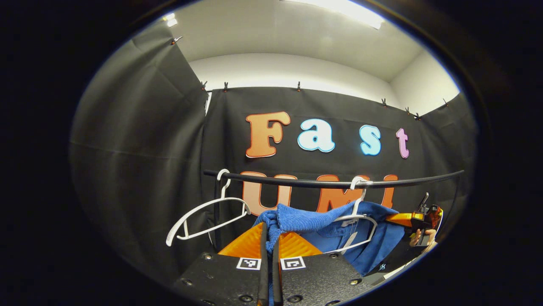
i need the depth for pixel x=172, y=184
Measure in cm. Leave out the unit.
51.1
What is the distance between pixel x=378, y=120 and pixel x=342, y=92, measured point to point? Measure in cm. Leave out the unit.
37.7
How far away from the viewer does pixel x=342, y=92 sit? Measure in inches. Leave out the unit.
34.3
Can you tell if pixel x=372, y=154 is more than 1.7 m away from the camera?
No
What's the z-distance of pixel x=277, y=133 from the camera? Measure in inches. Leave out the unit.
30.7
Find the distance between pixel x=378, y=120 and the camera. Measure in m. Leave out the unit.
0.725
